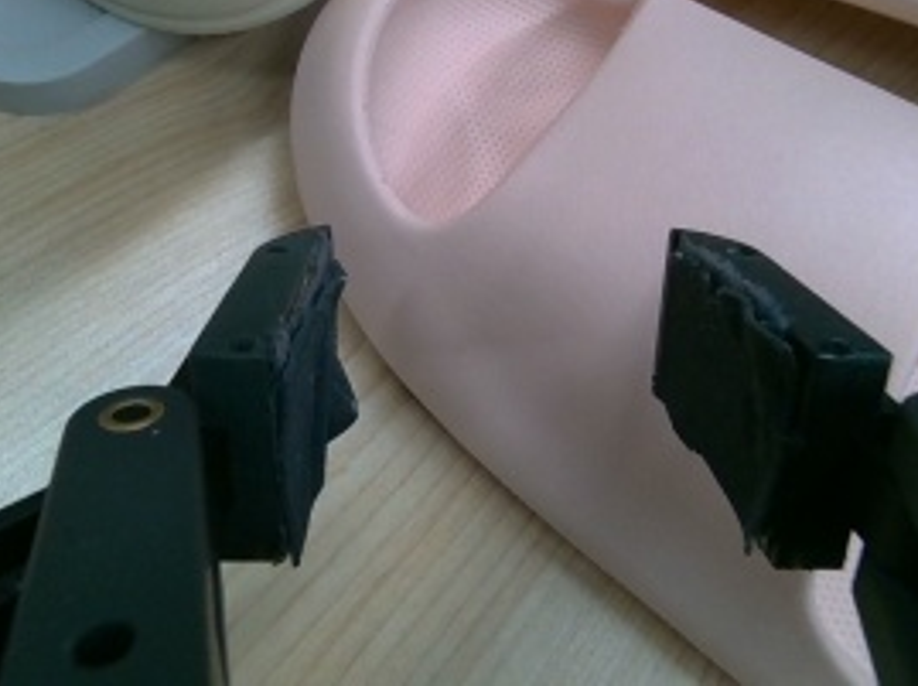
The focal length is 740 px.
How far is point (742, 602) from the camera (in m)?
0.138
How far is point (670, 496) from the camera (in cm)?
13.4
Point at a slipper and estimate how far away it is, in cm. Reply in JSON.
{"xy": [465, 32], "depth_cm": 17.6}
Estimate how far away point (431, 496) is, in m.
0.161
